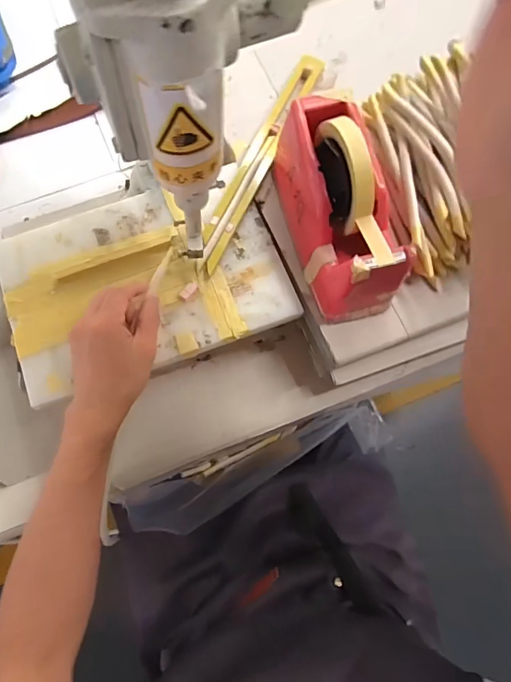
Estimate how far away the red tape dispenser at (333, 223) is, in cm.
41.6
